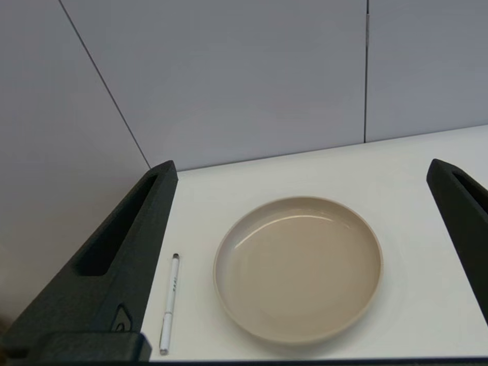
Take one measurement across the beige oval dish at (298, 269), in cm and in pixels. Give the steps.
Real span ≈ 20.9 cm
Edge pixels: (213, 270), (381, 270)
Span in the image = 381 − 213 = 168 px
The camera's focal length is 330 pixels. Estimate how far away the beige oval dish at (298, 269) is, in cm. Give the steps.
Distance from the camera = focal length × real span / span in the image = 330 × 20.9 / 168 = 41.1 cm
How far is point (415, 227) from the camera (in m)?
0.46
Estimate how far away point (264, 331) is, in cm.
37.4
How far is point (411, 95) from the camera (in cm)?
55.7
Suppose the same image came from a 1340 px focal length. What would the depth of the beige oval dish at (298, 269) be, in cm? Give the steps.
Distance from the camera = focal length × real span / span in the image = 1340 × 20.9 / 168 = 166.7 cm
